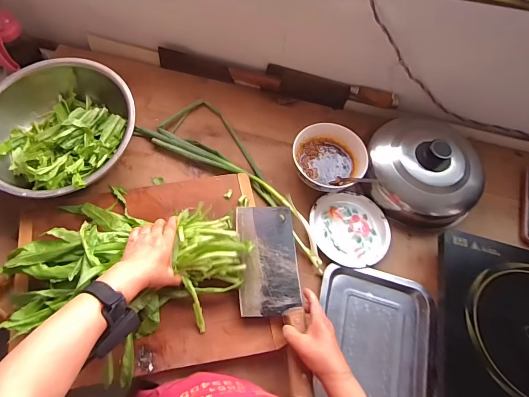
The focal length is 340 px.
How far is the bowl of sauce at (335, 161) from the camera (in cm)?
66.7
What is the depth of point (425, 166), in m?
0.594
